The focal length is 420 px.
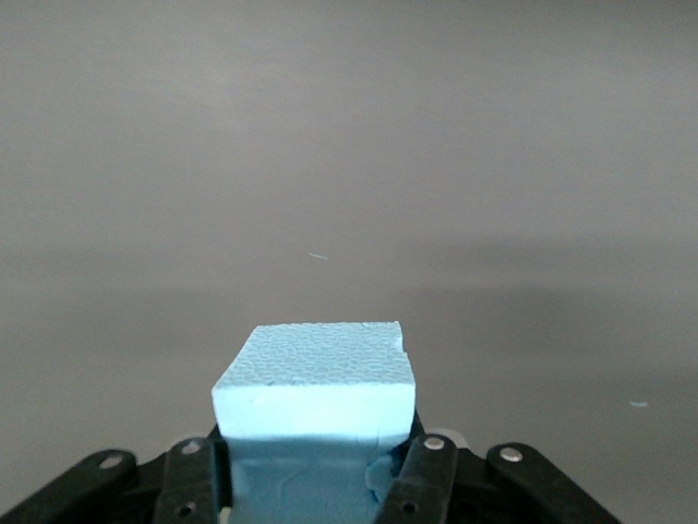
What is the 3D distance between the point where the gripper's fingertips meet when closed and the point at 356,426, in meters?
0.06

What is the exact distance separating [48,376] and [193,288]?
227 millimetres

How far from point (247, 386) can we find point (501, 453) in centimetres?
6.8

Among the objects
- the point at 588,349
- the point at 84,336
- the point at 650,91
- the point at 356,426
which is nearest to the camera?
the point at 356,426

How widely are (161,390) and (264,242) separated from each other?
0.746ft

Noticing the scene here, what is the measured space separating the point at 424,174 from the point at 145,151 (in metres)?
0.29

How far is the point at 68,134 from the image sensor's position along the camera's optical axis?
44.0 cm

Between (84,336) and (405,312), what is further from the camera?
(84,336)

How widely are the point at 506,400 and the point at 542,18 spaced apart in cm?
39.4

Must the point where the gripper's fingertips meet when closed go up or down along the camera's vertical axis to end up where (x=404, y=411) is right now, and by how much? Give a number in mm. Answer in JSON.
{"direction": "up", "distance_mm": 24}

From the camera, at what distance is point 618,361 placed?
0.46 meters

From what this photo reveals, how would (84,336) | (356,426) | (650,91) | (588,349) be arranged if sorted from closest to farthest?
(356,426), (650,91), (588,349), (84,336)

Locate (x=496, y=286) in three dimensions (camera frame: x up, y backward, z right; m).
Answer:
(-0.021, -0.451, 0.154)

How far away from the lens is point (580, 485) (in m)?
0.51

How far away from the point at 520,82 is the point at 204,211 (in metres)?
0.34

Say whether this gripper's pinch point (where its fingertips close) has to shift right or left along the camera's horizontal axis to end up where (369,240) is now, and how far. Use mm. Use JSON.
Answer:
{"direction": "right", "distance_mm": 28}

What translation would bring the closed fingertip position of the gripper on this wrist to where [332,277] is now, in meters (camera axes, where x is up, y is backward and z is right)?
(0.050, -0.295, -0.012)

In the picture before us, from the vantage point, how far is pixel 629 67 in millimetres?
392

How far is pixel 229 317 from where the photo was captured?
0.48 metres

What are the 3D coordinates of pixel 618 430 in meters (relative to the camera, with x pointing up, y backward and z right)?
(-0.190, -0.485, 0.308)

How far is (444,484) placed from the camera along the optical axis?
0.314 feet

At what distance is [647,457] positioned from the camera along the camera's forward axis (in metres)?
0.49

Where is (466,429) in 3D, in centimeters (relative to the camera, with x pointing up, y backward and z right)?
(-19.1, -49.5, 13.4)

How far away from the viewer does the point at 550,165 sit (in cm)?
41.7

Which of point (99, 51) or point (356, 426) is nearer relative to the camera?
point (356, 426)

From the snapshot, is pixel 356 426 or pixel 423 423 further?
pixel 423 423

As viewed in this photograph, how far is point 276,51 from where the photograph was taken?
1.336ft
